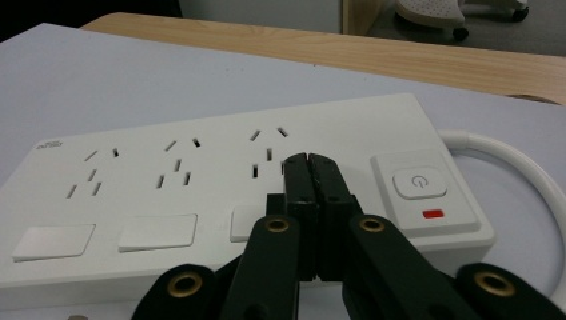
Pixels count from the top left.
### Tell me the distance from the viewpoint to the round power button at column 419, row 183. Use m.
about 0.109 m

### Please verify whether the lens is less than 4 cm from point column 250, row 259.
no

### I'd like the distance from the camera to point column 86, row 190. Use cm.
about 13.4 cm

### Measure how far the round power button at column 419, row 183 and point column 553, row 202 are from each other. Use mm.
about 63 mm

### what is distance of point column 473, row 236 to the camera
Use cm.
about 9.6 cm

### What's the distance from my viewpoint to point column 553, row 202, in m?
about 0.121 m

